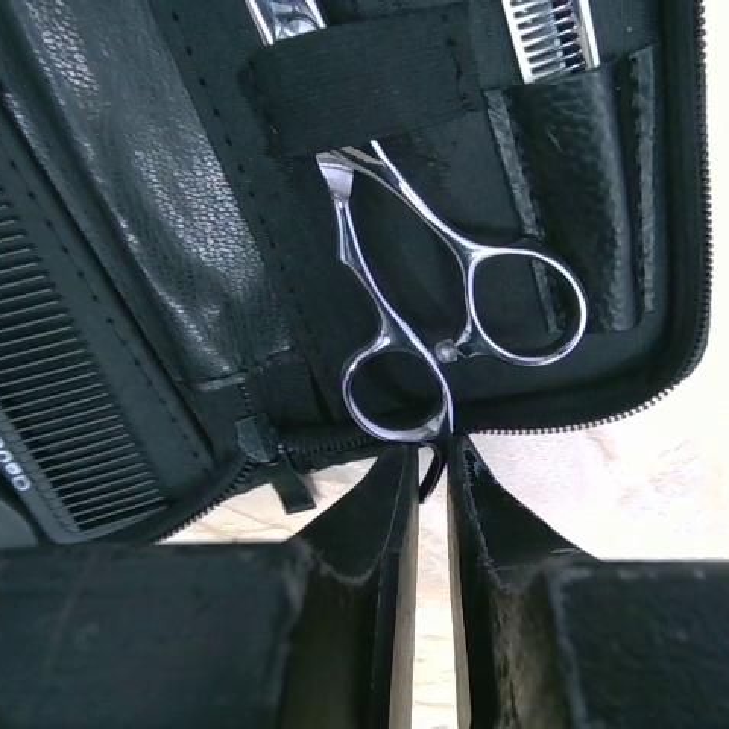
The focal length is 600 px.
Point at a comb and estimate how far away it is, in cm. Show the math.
Position in the image: (553, 34)
Endpoints: (512, 43), (592, 27)
Size in pixels = √((592 − 512)² + (43 − 27)²) = 82 px
Real size ≈ 1.4 cm
Depth = focal length × real size ÷ size in pixels = 600 × 1.4 ÷ 82 = 10.2 cm
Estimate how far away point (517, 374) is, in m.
0.141
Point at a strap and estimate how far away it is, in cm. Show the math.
Position in the image: (347, 84)
Endpoints: (254, 105), (473, 57)
Size in pixels = √((473 − 254)² + (105 − 57)²) = 224 px
Real size ≈ 4.1 cm
Depth = focal length × real size ÷ size in pixels = 600 × 4.1 ÷ 224 = 11.0 cm
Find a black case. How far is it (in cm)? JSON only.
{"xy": [155, 318], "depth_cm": 12.7}
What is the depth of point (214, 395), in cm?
13.8
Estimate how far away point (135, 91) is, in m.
0.105
